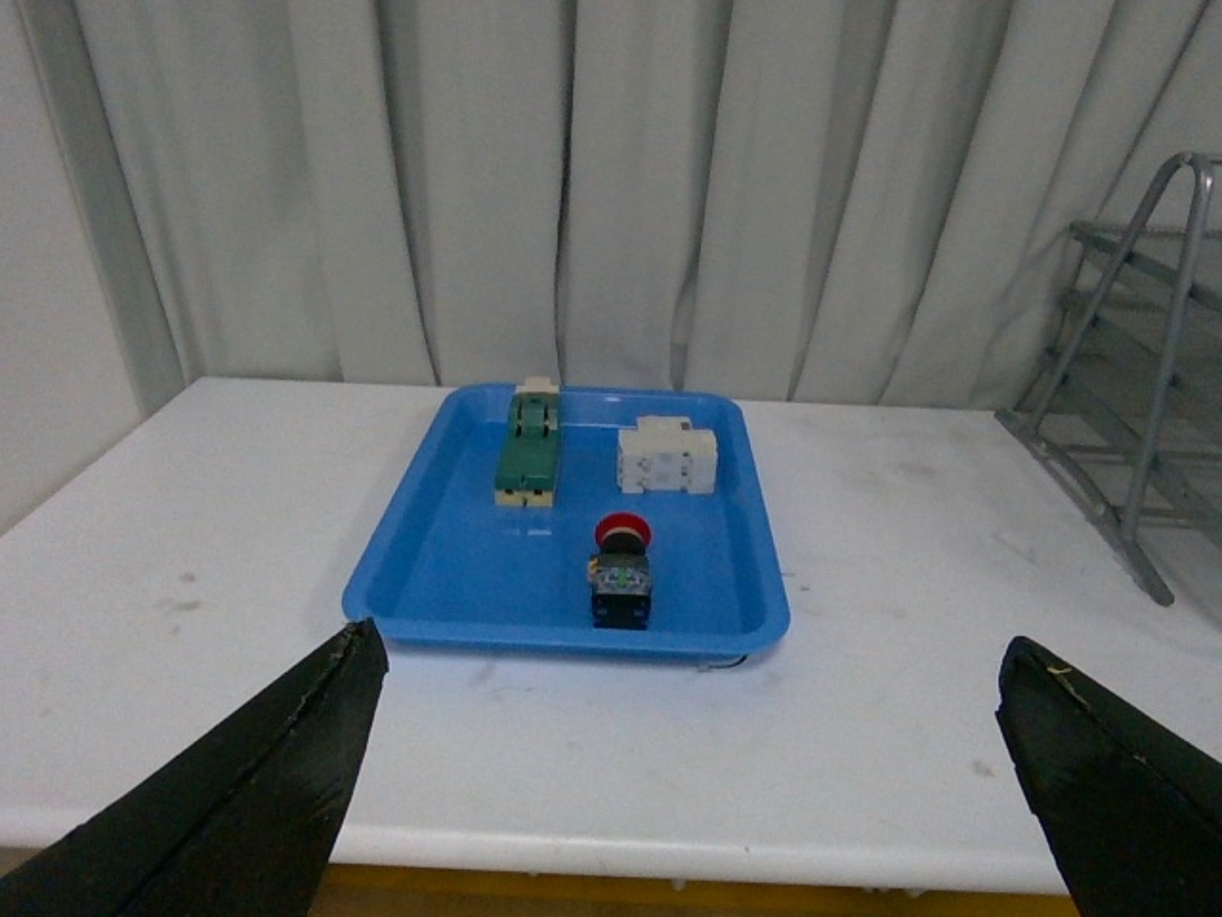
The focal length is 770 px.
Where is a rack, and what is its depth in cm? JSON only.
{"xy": [1085, 497], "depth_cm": 61.0}
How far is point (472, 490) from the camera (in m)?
0.592
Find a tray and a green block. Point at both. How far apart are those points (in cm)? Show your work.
Tray: pixel (459, 572), depth ≈ 51.0 cm
Green block: pixel (527, 451), depth ≈ 58.6 cm
Difference across the image ≈ 9.0 cm
Depth difference = 58.6 - 51.0 = 7.6 cm
Distance = √(difference across the image² + depth difference²) = √(9.0² + 7.6²) = 11.8 cm
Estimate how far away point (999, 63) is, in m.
0.564
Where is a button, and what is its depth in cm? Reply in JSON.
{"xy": [621, 568], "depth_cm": 46.5}
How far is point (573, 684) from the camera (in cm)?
43.4
